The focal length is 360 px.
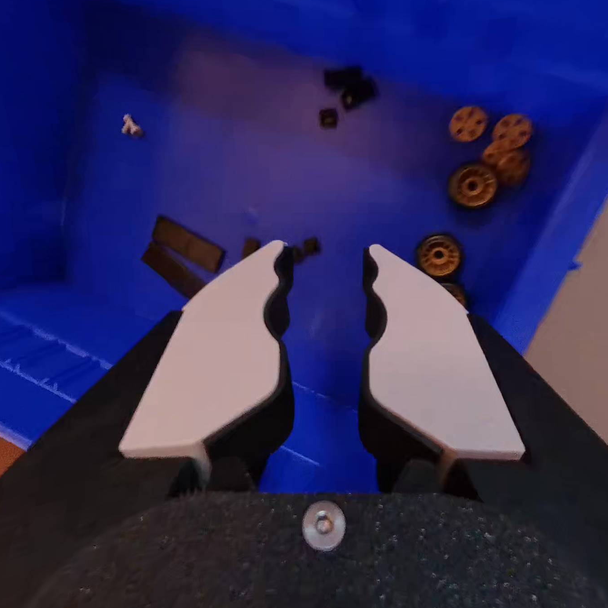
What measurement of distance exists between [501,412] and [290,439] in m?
0.145

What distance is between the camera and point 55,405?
0.185 meters

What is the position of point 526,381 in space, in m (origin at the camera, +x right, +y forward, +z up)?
(0.046, 0.074, -0.016)

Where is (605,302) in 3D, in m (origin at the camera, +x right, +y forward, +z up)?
(0.150, 0.170, 0.002)

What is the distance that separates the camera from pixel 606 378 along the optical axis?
0.180 meters

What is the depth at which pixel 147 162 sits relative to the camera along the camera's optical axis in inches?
8.89

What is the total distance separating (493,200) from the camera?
0.160m

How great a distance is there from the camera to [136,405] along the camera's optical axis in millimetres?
73

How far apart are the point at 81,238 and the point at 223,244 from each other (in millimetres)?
107

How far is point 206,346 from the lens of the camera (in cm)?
8.5

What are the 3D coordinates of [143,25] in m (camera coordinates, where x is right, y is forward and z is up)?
(-0.091, 0.202, 0.160)

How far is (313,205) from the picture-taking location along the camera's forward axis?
201 mm

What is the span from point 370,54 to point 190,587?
186 mm

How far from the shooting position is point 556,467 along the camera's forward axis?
2.35 inches

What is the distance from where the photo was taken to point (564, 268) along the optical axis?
0.425 ft
